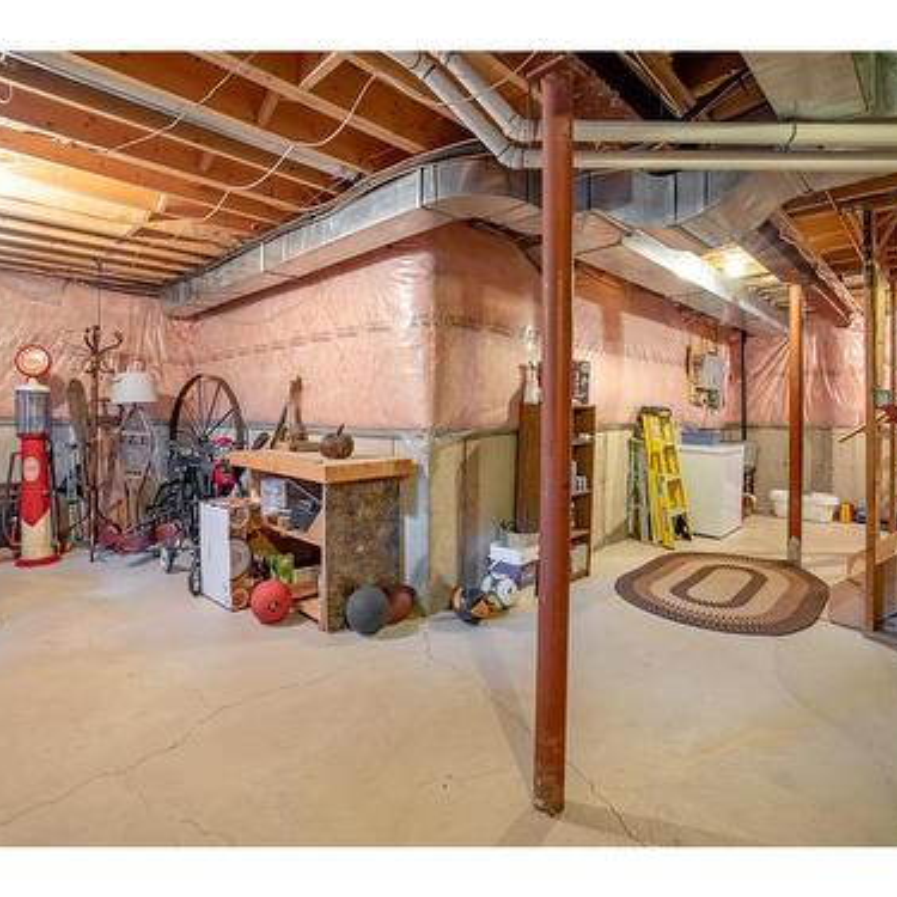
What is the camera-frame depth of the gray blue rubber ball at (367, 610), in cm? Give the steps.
Opposite edges: (367, 584), (367, 636)
True size parallel to the image plane ≈ 29.8 cm
Apparent size = 636 − 584 = 52 px
Focal length ≈ 540 px
Depth = focal length × true size ÷ apparent size = 540 × 29.8 ÷ 52 = 309.5 cm
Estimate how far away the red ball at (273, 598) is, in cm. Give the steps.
Opposite edges: (271, 577), (271, 625)
True size parallel to the image plane ≈ 28.6 cm
Apparent size = 625 − 577 = 48 px
Depth = focal length × true size ÷ apparent size = 540 × 28.6 ÷ 48 = 321.8 cm
